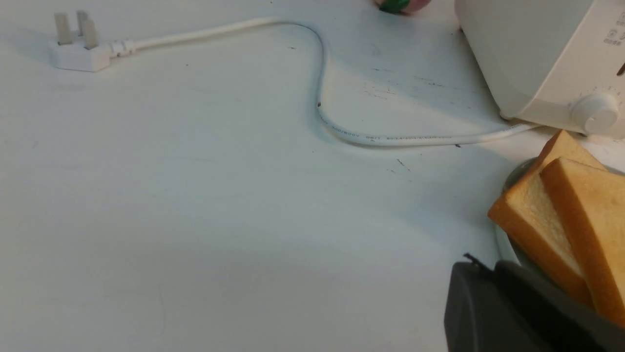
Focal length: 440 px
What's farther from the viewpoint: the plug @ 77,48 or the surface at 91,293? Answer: the plug @ 77,48
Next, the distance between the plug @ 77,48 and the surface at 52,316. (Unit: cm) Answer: about 18.0 cm
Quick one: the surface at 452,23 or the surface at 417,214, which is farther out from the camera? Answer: the surface at 452,23
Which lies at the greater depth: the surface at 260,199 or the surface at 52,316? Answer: the surface at 260,199
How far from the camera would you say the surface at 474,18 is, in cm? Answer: about 46.8 cm
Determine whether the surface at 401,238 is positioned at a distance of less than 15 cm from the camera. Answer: no
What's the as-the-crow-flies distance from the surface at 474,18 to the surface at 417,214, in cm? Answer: about 28.8 cm
